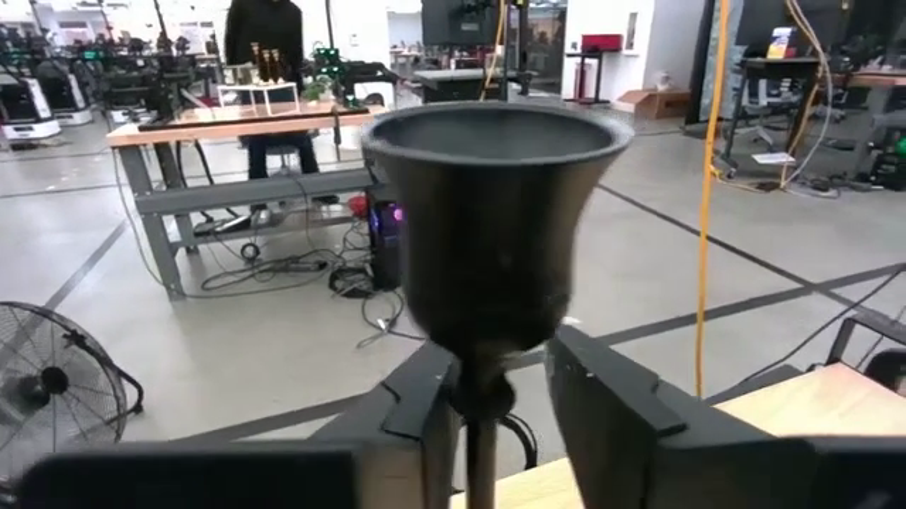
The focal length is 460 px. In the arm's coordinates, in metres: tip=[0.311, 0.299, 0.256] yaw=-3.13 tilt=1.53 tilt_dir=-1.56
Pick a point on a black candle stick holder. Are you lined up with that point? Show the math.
Black candle stick holder: pixel (487, 212)
Going straight down, the gripper lands at: (498, 338)
Error right in the image ≈ -0.006 m
Error up in the image ≈ -0.029 m (measured in the arm's xy plane; from this camera angle, the point appears above the landing spot)
Image right, in the arm's axes = (cos(yaw), sin(yaw)) = (cos(-3.13), sin(-3.13)) = (-1.000, -0.012)
Image up, in the arm's axes = (-sin(yaw), cos(yaw)) = (0.012, -1.000)
Move = error right * image right + error up * image up = -0.006 * (-1.000, -0.012) + (-0.029) * (0.012, -1.000) = (0.006, 0.029) m
Goal = tip + move = (0.311, 0.299) + (0.006, 0.029) = (0.317, 0.328) m
Length of the move = sqrt(0.006^2 + 0.029^2) = 0.030 m
Lined up (within 0.02 m)? 0.030 >= 0.02, so no
